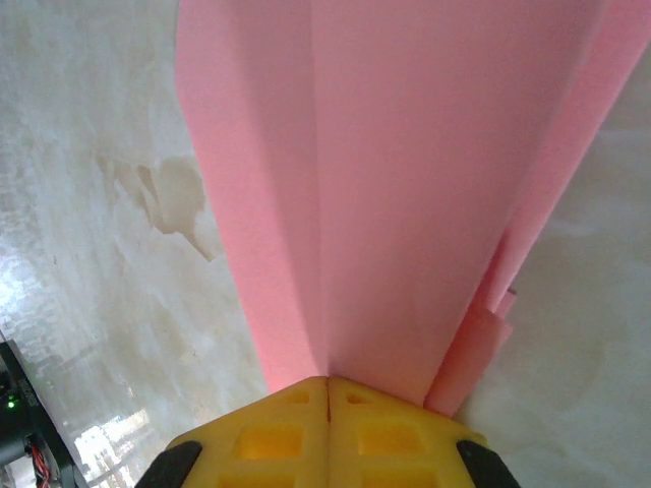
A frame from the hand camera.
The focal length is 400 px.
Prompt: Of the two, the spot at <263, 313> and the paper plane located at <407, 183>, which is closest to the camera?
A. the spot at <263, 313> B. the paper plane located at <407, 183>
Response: B.

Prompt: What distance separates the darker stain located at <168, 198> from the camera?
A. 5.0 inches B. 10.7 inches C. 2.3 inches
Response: A.

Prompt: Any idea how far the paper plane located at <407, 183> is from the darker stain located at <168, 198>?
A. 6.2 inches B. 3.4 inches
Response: B.

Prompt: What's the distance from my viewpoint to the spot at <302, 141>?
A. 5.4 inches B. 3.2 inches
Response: B.

